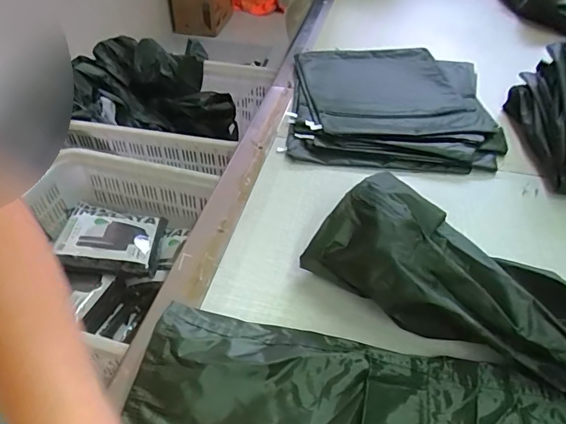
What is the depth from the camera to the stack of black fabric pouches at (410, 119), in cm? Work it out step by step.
Opposite edges: (290, 118), (504, 133)
Actual size parallel to the image plane ~ 37.6 cm
Size in the image = sqrt((504 - 290)**2 + (133 - 118)**2) = 215 px
Focal length ~ 440 px
Distance = focal length * actual size / size in the image = 440 * 37.6 / 215 = 76.9 cm
